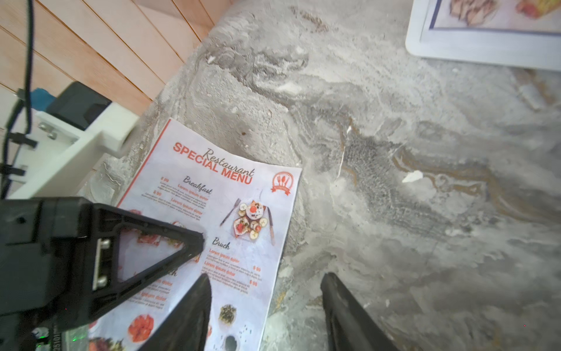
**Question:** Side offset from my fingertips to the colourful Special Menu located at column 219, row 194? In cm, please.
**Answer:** That's 5.3 centimetres left.

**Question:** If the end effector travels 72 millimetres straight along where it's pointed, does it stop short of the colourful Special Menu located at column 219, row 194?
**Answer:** yes

